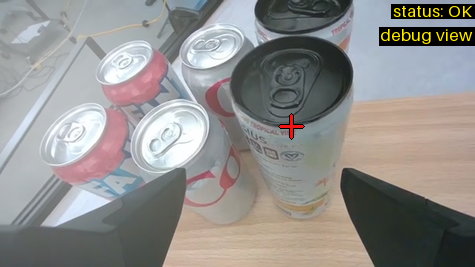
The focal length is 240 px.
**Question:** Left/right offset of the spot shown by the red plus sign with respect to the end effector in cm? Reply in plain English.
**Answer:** The left/right gap between the gripper fingers and the spot shown by the red plus sign measures 1.0 centimetres right.

